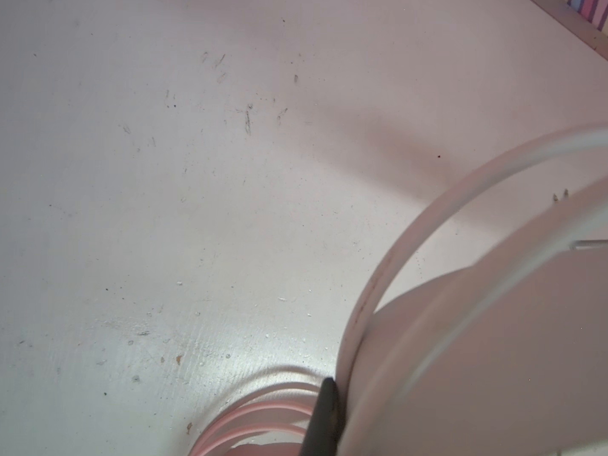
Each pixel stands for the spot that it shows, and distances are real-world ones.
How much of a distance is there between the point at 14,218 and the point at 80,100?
91 mm

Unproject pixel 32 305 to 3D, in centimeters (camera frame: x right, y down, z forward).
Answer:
(-19.9, 5.4, 24.3)

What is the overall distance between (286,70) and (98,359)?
0.268 metres

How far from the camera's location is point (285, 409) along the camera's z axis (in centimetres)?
28.4

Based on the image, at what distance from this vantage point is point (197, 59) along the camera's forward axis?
9.24 inches

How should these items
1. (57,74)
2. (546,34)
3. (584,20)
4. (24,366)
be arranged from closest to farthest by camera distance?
(57,74)
(24,366)
(546,34)
(584,20)

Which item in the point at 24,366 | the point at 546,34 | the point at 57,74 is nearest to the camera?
the point at 57,74

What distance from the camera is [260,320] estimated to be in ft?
0.881

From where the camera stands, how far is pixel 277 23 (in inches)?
9.38

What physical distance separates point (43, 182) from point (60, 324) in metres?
0.101

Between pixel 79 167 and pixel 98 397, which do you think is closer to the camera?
pixel 79 167

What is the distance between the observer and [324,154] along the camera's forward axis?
256 millimetres

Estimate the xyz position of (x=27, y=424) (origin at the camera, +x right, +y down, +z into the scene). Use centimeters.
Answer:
(-21.3, 14.4, 25.3)

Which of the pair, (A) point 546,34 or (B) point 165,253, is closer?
(B) point 165,253

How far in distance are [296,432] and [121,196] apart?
0.827 ft

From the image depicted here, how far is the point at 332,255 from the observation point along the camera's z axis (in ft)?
0.885

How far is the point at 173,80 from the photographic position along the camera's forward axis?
0.770 ft

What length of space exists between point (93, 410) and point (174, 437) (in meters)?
0.068

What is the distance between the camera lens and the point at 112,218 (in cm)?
24.2

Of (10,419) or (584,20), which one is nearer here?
(10,419)

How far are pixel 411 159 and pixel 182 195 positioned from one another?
0.206 meters

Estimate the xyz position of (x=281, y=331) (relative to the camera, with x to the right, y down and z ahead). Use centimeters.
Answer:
(-1.9, 9.2, 27.3)

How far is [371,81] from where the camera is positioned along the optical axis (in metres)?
0.254
